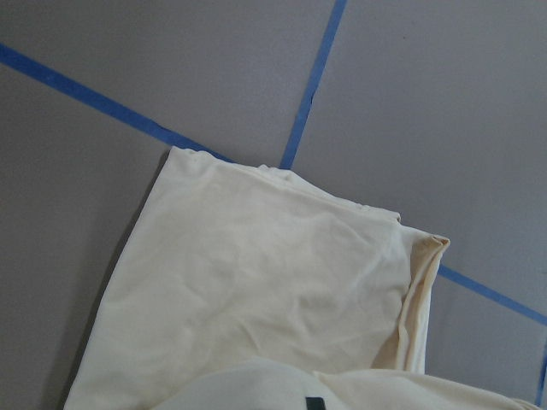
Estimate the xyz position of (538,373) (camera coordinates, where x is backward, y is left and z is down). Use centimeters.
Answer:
(-42.7, -28.6, 18.0)

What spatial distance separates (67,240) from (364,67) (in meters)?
0.260

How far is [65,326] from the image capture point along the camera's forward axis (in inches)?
8.95

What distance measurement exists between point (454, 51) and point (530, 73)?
124 mm

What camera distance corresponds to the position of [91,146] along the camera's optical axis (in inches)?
9.34

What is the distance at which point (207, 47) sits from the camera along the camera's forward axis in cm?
27.2

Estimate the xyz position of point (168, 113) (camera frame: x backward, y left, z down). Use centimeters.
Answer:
(-25.8, 6.8, -6.1)

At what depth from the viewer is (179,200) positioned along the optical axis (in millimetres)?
251

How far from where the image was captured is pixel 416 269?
33.8 centimetres

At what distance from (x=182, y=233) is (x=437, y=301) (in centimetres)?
24.3

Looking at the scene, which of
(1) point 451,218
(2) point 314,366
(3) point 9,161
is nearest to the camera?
(3) point 9,161

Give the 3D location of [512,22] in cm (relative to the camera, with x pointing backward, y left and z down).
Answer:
(-43.0, -26.0, -20.1)

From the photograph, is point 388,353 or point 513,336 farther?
point 513,336

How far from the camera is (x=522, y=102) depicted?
1.418ft

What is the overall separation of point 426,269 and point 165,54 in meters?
0.265

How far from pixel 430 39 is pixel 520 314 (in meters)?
0.296

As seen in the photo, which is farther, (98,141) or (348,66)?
(348,66)

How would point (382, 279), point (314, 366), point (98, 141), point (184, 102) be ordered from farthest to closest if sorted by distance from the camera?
point (382, 279), point (314, 366), point (184, 102), point (98, 141)

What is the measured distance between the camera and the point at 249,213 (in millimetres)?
269

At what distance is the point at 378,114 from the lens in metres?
0.338

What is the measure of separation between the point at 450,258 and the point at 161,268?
0.266 meters

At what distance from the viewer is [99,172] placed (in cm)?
23.9

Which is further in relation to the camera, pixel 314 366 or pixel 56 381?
pixel 314 366
